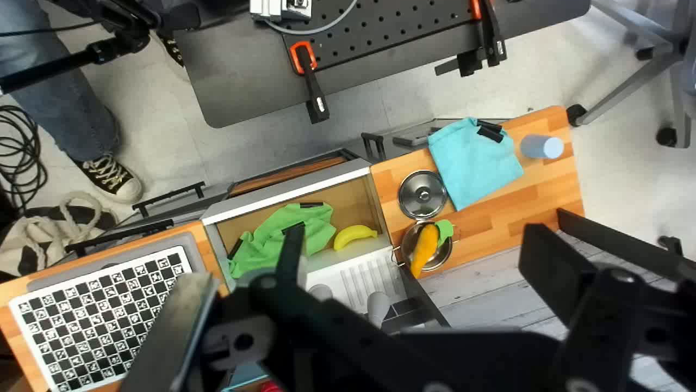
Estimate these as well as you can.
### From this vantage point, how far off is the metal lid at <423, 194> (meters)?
0.76

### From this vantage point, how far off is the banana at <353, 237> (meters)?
0.85

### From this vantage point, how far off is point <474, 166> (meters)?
0.75

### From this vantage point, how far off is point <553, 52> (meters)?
1.36

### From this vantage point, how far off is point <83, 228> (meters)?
1.26

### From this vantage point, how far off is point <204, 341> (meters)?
0.10

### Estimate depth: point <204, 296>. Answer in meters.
0.10

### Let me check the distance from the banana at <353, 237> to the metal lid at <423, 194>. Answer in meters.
0.18

